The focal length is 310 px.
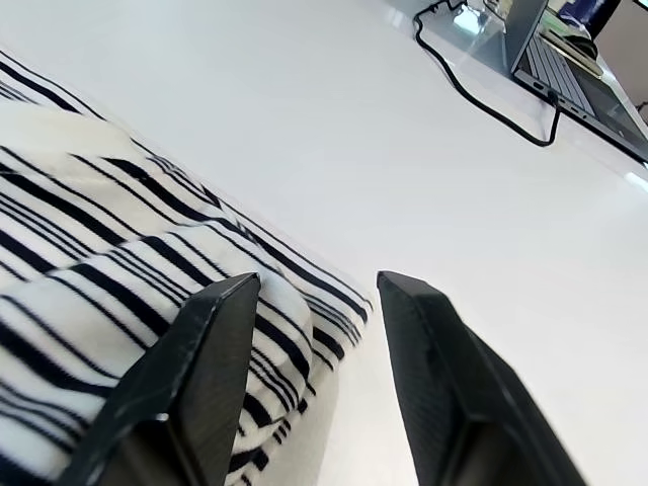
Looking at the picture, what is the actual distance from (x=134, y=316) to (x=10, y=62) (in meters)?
0.16

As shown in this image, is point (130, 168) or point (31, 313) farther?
point (130, 168)

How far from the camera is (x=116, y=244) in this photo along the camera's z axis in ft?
0.35

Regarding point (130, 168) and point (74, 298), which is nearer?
point (74, 298)

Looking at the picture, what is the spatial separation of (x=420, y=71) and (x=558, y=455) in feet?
1.23

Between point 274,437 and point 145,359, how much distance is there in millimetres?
60

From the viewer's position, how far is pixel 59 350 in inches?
2.96

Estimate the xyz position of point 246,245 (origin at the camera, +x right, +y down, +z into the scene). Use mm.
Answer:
(-32, -6, 128)

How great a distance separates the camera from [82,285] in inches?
3.45

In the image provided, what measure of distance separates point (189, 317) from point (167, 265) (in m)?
0.04

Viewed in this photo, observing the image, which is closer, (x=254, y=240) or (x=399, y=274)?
(x=399, y=274)

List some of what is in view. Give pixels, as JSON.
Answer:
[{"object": "black cable", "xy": [498, 114]}]

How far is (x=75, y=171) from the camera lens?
0.376ft

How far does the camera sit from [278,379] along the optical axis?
0.10 meters

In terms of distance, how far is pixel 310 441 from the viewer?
0.10 m

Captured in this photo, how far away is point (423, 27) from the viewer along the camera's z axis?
408 millimetres

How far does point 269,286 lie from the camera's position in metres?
0.12

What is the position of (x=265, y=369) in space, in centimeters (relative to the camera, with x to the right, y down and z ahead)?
(-1.9, 3.6, 10.1)
